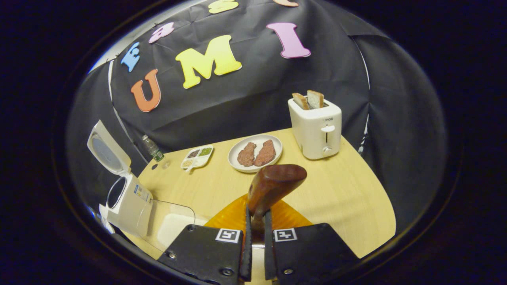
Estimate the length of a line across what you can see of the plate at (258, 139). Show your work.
Actual size ≈ 20.3 cm
Edges: (230, 164), (280, 141)
Size in the image = sqrt((280 - 230)^2 + (164 - 141)^2) = 55 px
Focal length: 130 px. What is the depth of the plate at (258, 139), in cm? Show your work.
Depth = focal length * actual size / size in the image = 130 * 20.3 / 55 = 48.0 cm
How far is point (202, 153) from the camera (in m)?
0.56
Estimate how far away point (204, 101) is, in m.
0.63
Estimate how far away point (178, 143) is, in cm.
76.8
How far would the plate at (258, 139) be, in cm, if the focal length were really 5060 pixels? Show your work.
Depth = focal length * actual size / size in the image = 5060 * 20.3 / 55 = 1867.6 cm
